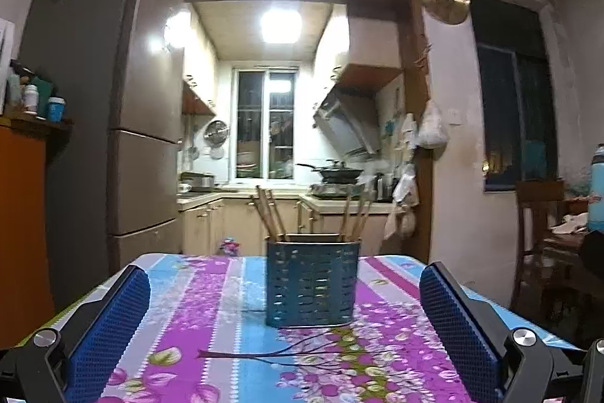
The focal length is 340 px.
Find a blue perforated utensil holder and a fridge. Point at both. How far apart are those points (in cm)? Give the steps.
Blue perforated utensil holder: pixel (310, 270), depth ≈ 49.0 cm
Fridge: pixel (96, 39), depth ≈ 103.2 cm
Gap across the image ≈ 94.3 cm
Depth gap = 103.2 - 49.0 = 54.2 cm
Straight-line distance = √(gap across the image² + depth gap²) = √(94.3² + 54.2²) = 108.8 cm
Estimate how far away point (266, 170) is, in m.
3.996
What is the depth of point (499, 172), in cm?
179.6
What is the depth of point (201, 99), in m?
3.016
